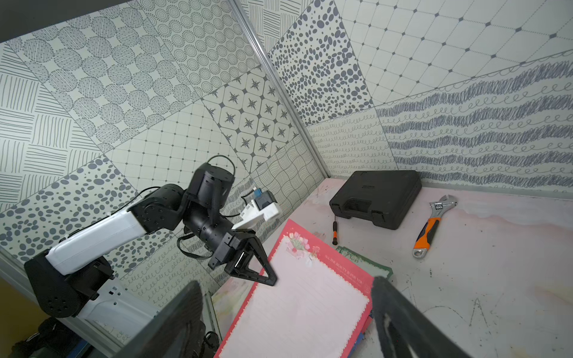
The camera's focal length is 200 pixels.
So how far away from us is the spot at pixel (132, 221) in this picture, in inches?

The depth is 13.3in.

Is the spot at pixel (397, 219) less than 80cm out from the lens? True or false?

True.

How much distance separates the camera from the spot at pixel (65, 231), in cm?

Roughly 60.1cm.

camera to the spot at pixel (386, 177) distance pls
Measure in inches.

About 25.4in from the camera.

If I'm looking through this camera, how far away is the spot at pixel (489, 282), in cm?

It's 35.8cm away.

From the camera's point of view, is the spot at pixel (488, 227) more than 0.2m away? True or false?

True.

